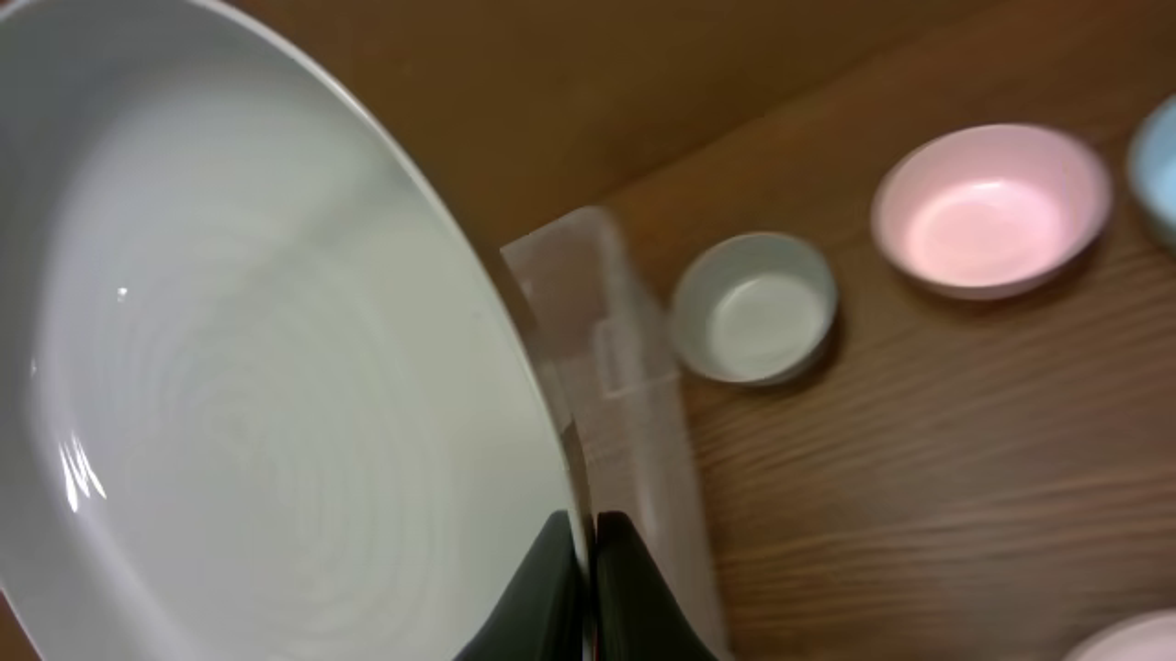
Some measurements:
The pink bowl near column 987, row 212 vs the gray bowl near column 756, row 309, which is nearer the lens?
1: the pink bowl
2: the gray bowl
1
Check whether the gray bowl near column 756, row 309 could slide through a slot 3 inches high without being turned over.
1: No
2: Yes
2
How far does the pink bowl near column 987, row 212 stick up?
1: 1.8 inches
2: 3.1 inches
1
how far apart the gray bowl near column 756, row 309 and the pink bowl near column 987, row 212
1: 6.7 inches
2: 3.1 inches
1
